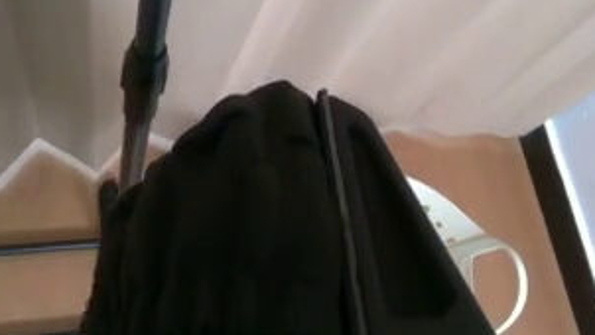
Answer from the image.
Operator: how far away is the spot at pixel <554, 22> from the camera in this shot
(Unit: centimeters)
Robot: roughly 105 centimeters
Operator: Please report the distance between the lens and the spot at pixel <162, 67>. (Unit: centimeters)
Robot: roughly 46 centimeters
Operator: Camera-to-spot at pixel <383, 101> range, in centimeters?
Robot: roughly 126 centimeters
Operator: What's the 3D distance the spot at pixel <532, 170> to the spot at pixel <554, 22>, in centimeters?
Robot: roughly 57 centimeters
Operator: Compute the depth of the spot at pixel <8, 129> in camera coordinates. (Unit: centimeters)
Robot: roughly 108 centimeters
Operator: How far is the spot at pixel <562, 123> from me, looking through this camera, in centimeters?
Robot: roughly 146 centimeters
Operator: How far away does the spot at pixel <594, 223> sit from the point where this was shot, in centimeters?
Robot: roughly 140 centimeters
